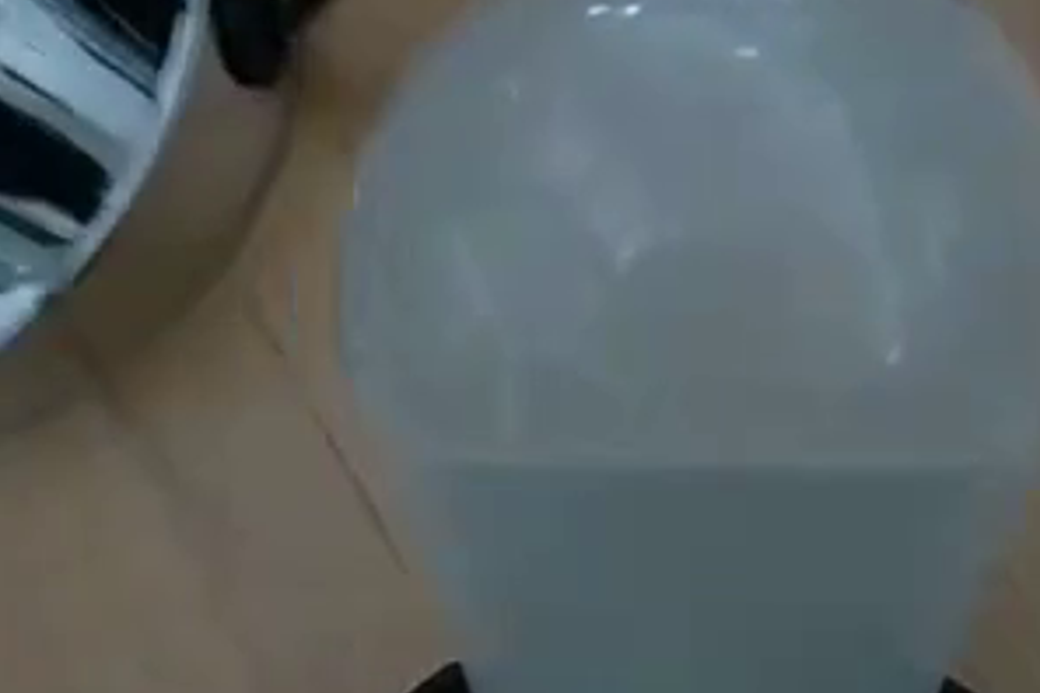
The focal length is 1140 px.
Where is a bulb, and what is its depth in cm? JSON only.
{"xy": [712, 505], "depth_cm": 7.2}
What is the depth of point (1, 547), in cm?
14.4
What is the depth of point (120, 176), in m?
0.128
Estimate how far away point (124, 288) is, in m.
0.135
